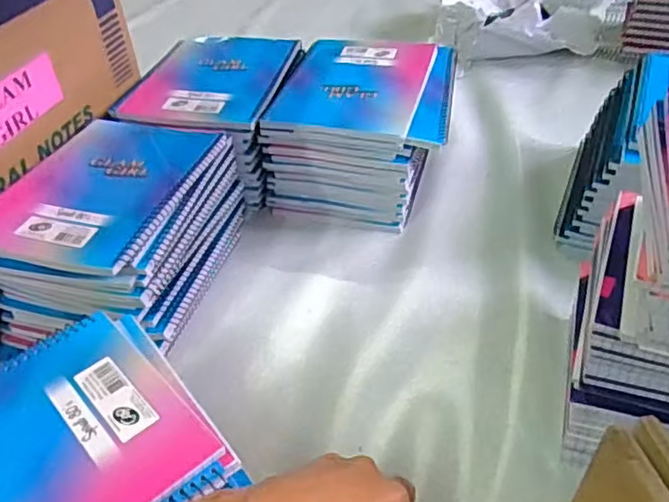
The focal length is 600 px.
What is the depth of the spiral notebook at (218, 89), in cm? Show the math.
Opposite edges: (112, 114), (300, 42)
Physical size ≈ 22.8 cm
Size in pixels = √((300 − 112)² + (114 − 42)²) = 201 px
Depth = focal length × physical size ÷ size in pixels = 600 × 22.8 ÷ 201 = 68.1 cm
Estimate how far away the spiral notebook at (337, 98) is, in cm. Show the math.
Opposite edges: (259, 127), (437, 48)
Physical size ≈ 21.1 cm
Size in pixels = √((437 − 259)² + (127 − 48)²) = 195 px
Depth = focal length × physical size ÷ size in pixels = 600 × 21.1 ÷ 195 = 64.9 cm
